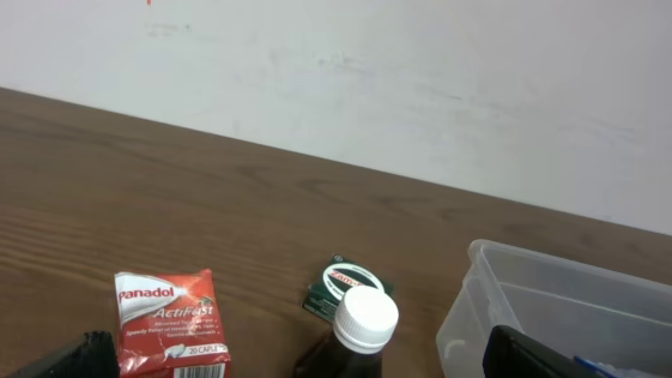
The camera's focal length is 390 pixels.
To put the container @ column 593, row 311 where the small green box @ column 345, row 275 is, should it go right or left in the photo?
left
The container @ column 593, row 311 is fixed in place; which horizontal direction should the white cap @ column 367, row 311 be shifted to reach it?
right
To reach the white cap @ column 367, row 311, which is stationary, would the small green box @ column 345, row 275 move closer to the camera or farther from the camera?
closer
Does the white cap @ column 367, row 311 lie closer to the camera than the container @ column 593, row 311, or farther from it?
closer
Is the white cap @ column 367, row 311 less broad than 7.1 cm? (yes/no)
yes
